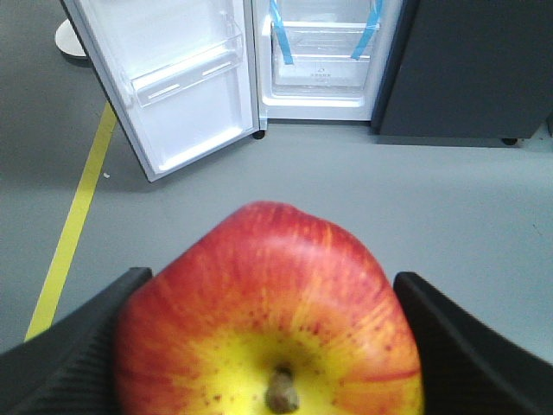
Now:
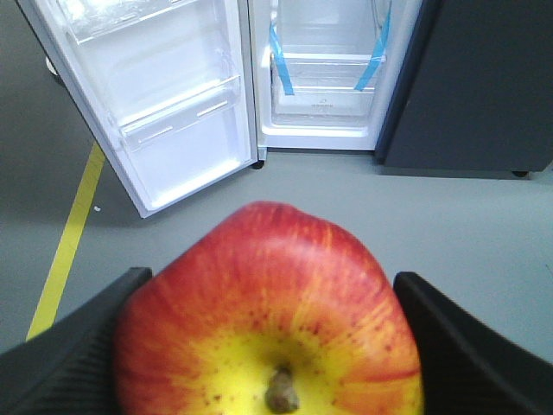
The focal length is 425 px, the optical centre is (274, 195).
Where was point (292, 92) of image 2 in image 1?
[291, 62]
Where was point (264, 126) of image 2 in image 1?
[265, 97]
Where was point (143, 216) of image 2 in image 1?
[150, 180]
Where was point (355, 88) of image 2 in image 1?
[351, 57]
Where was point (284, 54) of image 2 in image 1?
[284, 23]
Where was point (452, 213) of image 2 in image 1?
[444, 178]
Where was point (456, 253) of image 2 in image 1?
[448, 214]
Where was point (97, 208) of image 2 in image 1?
[106, 175]
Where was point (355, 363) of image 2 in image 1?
moved
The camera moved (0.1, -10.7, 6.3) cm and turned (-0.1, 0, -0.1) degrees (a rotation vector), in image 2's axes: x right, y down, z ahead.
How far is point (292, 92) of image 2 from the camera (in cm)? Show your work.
Same point in image 1: (291, 62)
Lens distortion: small
With the camera's turn undone = (291, 62) rotated by (0.1, 0, 0.1) degrees = (291, 61)
Shift in y = 61 - 92 = -31 px
Pixels from centre = 61 - 195 = -134 px
Depth = (focal length * move down - pixels from centre * move ahead) / shift = (425 * (-10.7) - (-134) * 6.3) / (-31) = (-4547.5 - (-844.2)) / (-31) = -3703.3 / (-31) = 119.5 cm
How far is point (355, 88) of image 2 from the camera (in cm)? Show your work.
Same point in image 1: (351, 57)
Lens distortion: small
With the camera's turn undone = (351, 57) rotated by (0.1, 0, 0.1) degrees = (351, 56)
Shift in y = 56 - 88 = -32 px
Pixels from centre = 56 - 195 = -139 px
Depth = (focal length * move down - pixels from centre * move ahead) / shift = (425 * (-10.7) - (-139) * 6.3) / (-32) = (-4547.5 - (-875.7)) / (-32) = -3671.8 / (-32) = 114.7 cm
